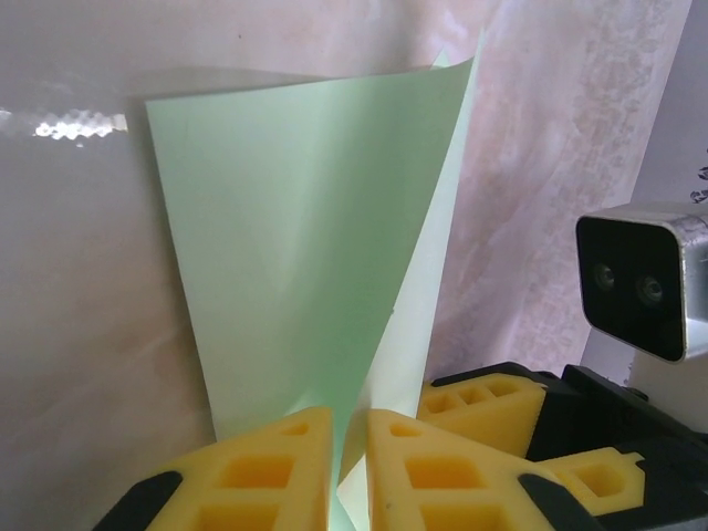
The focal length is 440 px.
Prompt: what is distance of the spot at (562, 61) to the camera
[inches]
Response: Approx. 6.8 in

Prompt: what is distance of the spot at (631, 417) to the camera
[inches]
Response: Approx. 4.9 in

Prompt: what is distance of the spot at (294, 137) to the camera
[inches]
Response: Approx. 3.2 in

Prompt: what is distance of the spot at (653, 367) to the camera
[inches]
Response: Approx. 5.3 in

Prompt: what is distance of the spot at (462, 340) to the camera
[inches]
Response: Approx. 7.1 in

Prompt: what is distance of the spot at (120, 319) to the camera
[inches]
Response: Approx. 2.6 in

